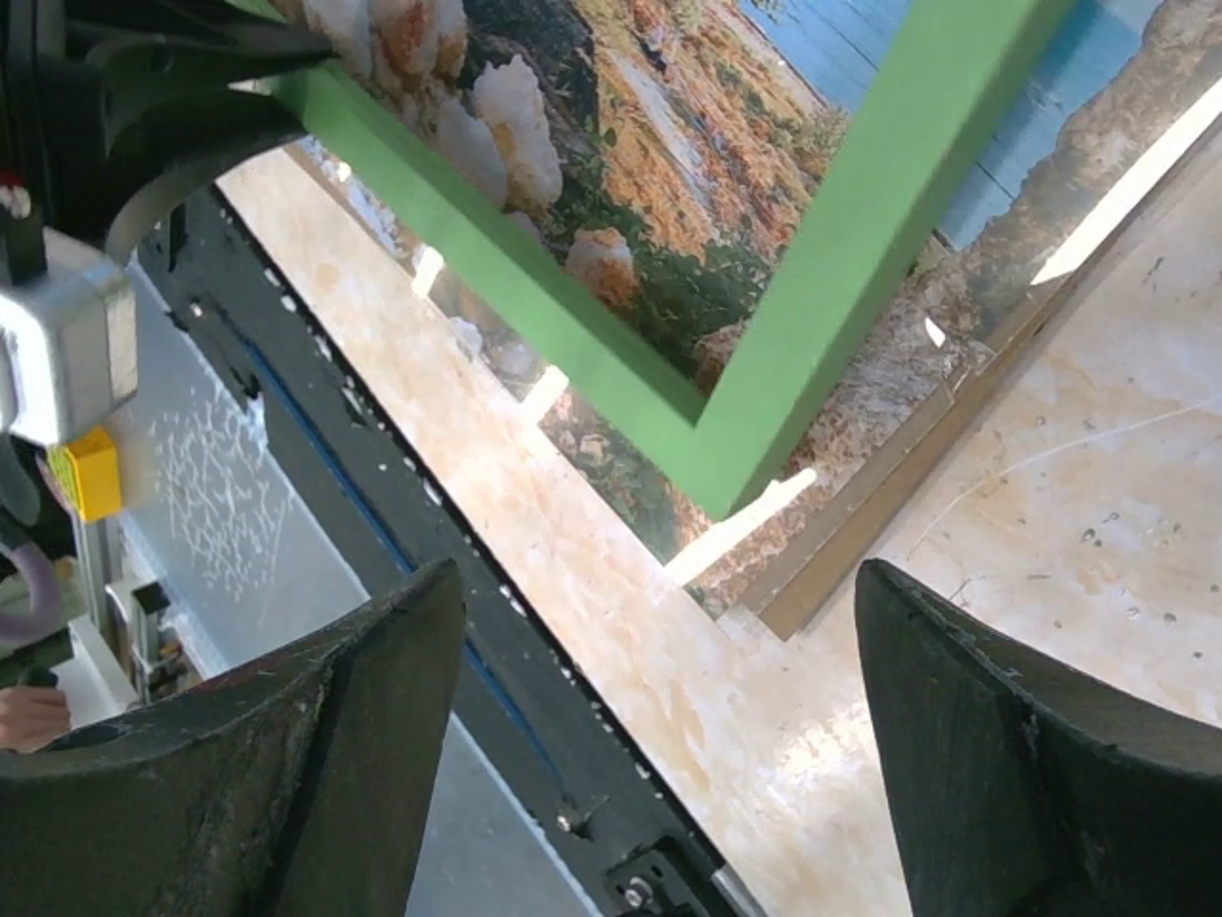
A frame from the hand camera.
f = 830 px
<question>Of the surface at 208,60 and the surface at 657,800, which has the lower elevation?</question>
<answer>The surface at 657,800.</answer>
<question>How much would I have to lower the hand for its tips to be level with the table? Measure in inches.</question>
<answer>3.6 in.</answer>
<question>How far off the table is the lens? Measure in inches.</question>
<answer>7.3 in.</answer>
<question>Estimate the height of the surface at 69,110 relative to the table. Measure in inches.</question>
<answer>4.4 in.</answer>
